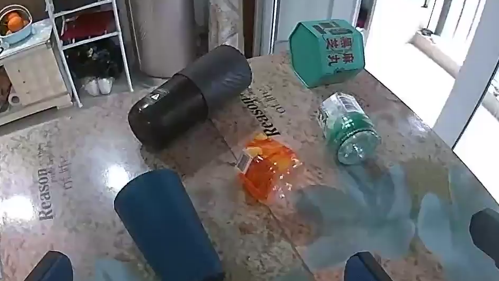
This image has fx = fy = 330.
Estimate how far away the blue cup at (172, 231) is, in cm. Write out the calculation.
Actual span ≈ 6.2 cm
Edge pixels: (140, 251), (198, 217)
Span in the image = sqrt((198 - 140)^2 + (251 - 217)^2) = 67 px
Depth = focal length * actual span / span in the image = 330 * 6.2 / 67 = 30.5 cm
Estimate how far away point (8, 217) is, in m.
0.360
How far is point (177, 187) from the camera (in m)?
0.312
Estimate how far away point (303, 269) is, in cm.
31.7
